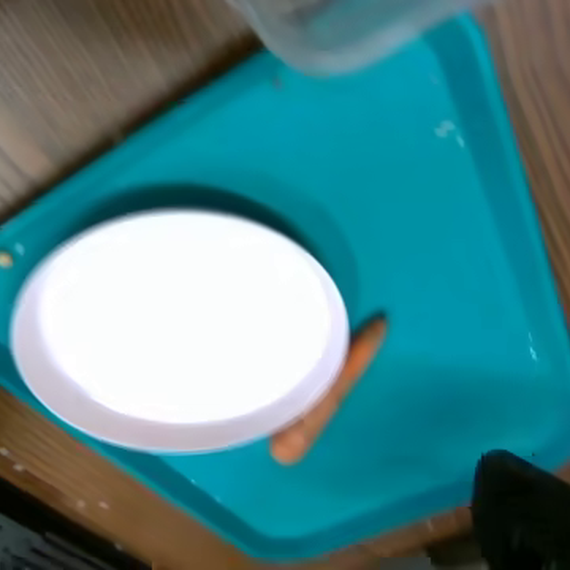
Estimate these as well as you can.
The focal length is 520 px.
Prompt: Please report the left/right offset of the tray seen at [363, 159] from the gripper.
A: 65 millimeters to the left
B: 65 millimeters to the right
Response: B

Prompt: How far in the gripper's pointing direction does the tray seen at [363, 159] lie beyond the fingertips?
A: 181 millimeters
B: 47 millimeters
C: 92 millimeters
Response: A

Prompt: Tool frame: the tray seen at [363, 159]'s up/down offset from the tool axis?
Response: 18 millimeters up

